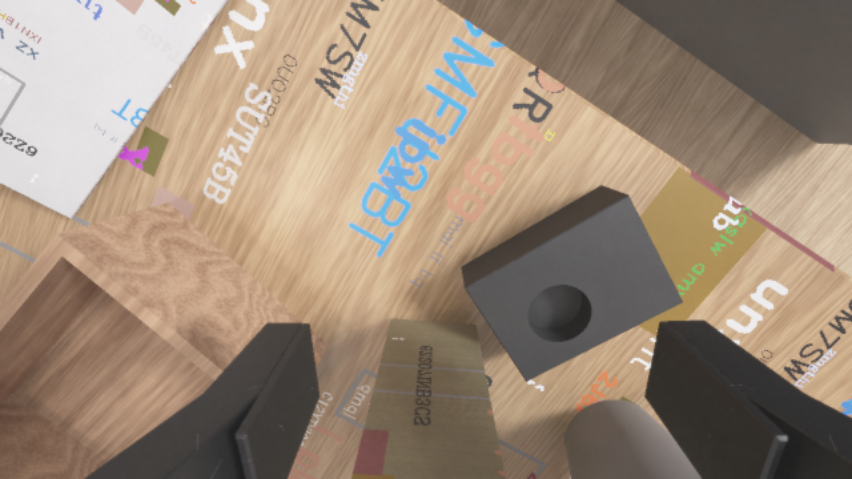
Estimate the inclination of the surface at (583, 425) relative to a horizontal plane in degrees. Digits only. 80
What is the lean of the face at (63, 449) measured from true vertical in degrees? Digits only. 0
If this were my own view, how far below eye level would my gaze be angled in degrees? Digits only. 74
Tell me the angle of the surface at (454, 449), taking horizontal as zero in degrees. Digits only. 90
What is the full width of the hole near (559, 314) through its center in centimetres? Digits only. 2.5
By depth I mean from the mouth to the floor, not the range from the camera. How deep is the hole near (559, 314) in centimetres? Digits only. 1.1
